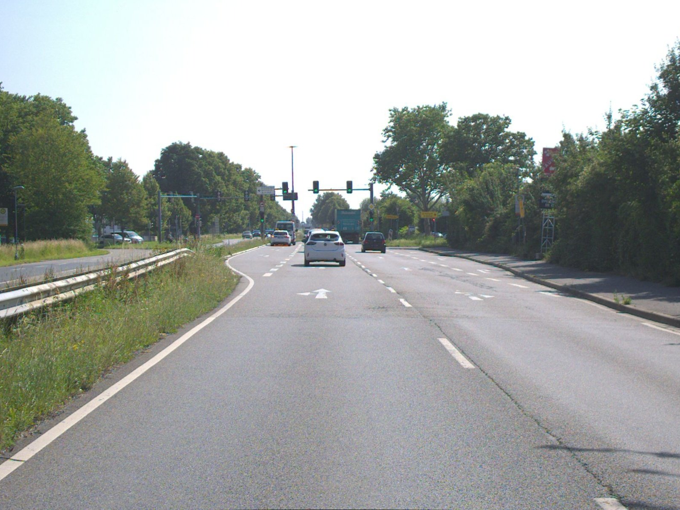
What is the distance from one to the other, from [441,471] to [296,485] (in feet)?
3.29

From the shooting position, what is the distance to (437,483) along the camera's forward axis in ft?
29.0

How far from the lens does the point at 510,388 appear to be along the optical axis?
14298 millimetres

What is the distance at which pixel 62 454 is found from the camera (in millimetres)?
9964

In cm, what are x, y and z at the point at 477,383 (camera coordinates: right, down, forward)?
(139, 129, 1473)

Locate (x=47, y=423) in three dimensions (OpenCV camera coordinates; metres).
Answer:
(-2.25, 1.29, 11.18)

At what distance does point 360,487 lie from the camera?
28.7 feet

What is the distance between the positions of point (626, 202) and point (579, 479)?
39560mm

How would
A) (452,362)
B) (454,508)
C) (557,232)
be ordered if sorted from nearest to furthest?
1. (454,508)
2. (452,362)
3. (557,232)

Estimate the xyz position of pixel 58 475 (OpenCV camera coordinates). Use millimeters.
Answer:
(-1769, 1375, 9137)

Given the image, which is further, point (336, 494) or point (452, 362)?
point (452, 362)

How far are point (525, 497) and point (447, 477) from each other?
31.3 inches

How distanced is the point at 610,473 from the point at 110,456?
11.1 ft

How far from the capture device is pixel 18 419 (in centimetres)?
1046

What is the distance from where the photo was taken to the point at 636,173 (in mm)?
41308

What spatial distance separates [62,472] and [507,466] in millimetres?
2872

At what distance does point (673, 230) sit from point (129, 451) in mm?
31019

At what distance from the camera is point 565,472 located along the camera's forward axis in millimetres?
9314

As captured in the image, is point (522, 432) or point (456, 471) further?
point (522, 432)

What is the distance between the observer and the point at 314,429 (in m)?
11.2

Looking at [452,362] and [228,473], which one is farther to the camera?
[452,362]

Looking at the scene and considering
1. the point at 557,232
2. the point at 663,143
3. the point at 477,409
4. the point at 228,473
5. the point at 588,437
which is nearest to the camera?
the point at 228,473

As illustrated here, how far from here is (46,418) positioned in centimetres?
1118
